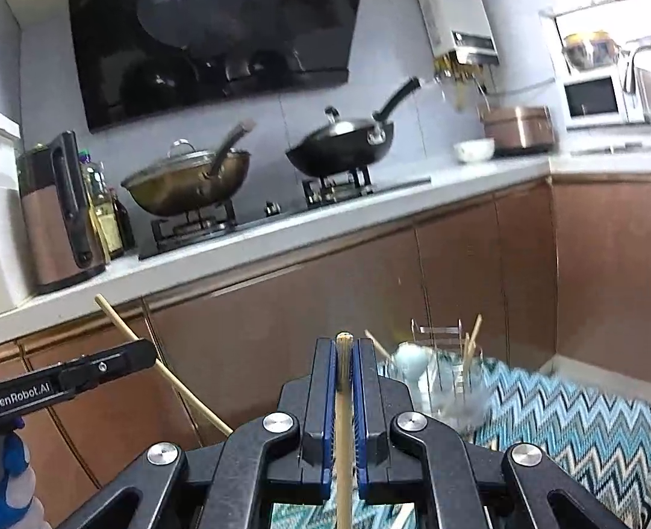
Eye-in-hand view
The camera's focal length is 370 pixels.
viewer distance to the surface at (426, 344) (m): 0.851
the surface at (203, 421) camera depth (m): 0.633
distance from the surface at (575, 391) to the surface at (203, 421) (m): 0.672
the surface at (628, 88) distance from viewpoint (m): 0.824
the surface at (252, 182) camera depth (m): 1.194
